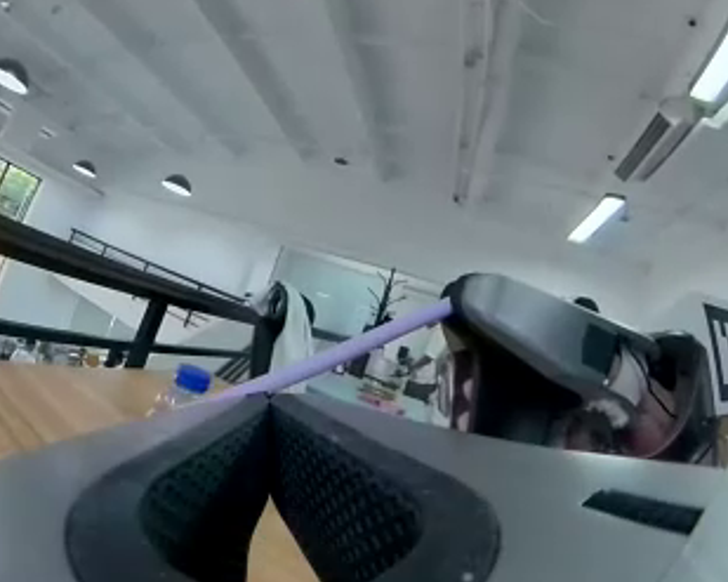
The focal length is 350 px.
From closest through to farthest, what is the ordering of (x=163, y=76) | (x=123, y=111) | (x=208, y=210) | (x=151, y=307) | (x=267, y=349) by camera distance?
(x=151, y=307)
(x=267, y=349)
(x=163, y=76)
(x=123, y=111)
(x=208, y=210)

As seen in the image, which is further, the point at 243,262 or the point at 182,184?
the point at 243,262

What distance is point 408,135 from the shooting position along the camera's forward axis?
4470mm

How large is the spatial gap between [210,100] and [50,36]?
101.42 inches

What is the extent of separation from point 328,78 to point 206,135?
9.026 ft

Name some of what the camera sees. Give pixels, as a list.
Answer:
- straw (342, 352)

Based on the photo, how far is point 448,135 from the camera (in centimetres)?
423.8

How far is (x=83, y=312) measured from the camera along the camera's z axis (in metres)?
5.260

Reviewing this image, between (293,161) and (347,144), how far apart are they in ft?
3.948

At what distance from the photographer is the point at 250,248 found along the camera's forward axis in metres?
5.604

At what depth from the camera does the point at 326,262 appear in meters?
5.619

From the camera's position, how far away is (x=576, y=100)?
9.901 ft

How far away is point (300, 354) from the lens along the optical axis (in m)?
1.373

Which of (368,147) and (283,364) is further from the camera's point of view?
(368,147)

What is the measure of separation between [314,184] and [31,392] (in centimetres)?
562.9

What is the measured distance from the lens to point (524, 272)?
17.111ft

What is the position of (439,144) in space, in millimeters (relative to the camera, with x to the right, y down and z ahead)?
(1046, -1858, 4483)

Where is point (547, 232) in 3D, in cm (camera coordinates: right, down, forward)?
(278.0, -79.7, 529.0)
